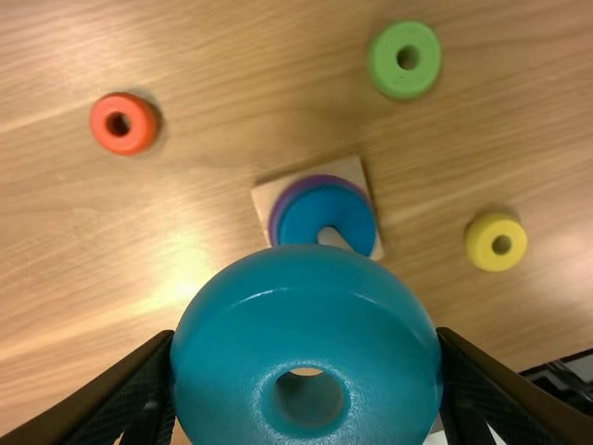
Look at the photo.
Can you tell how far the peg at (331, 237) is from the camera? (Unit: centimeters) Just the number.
22.7
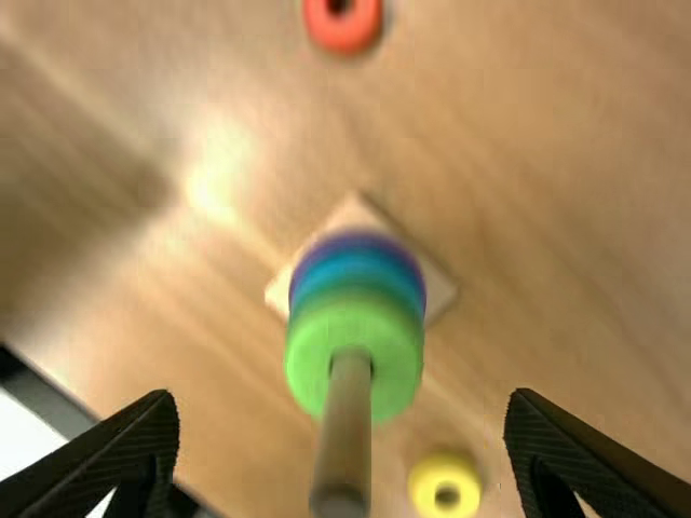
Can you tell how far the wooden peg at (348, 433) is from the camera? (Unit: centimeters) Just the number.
10.8
